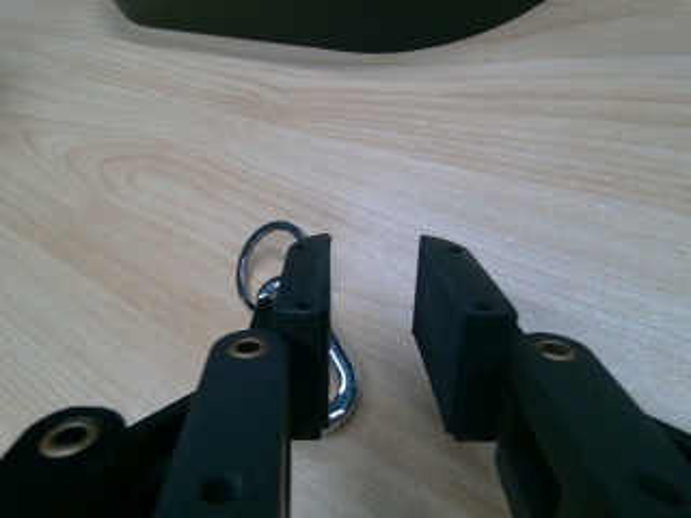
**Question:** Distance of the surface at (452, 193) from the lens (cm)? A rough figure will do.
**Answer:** Approx. 15 cm.

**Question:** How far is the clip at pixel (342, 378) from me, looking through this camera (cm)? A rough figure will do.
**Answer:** Approx. 12 cm.

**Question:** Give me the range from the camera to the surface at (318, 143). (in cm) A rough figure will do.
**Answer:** Approx. 18 cm.

